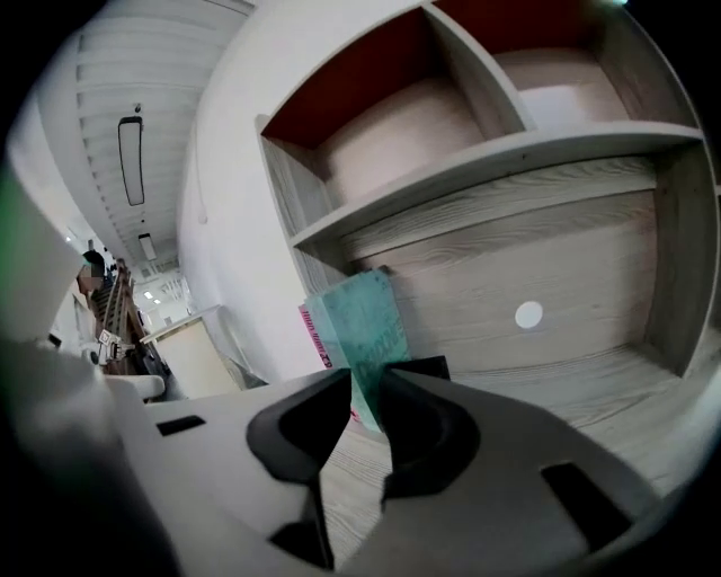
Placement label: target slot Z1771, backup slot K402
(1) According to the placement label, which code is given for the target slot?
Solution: The target slot is Z1771.
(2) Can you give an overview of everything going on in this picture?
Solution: A gripper with dark fingertips is reaching toward a teal book-like object with a pink edge, beside a wooden shelf unit with several compartments. The compartments look empty apart from a white round spot on the back panel. Off to the left is a bright room with long hanging lights and some clutter in the distance.
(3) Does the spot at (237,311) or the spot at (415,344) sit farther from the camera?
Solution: the spot at (237,311)
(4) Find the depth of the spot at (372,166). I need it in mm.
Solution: 268 millimeters
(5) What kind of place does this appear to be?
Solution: It appears to be a bright indoor room with white walls and a wood-grain shelf unit.
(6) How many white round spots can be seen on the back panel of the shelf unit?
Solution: Just one.
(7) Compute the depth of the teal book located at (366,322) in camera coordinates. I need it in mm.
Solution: 250 millimeters
